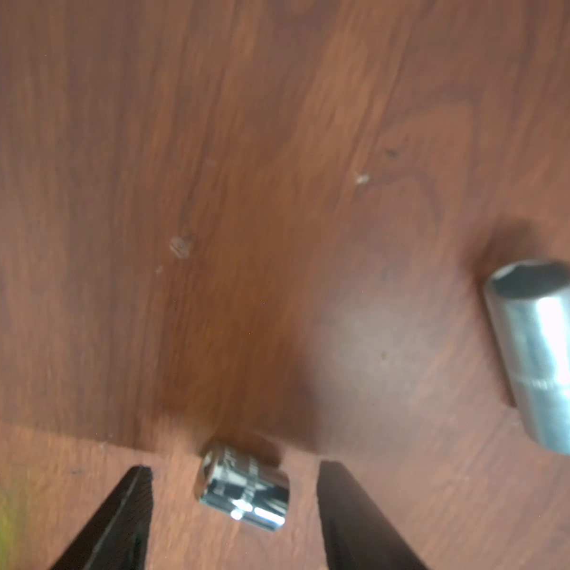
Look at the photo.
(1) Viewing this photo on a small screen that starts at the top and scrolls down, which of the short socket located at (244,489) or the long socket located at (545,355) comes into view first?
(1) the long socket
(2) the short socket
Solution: (1) the long socket
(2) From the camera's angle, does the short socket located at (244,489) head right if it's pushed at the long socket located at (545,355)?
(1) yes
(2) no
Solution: (1) yes
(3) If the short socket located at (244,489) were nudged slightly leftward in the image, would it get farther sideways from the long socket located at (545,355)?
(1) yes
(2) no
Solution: (1) yes
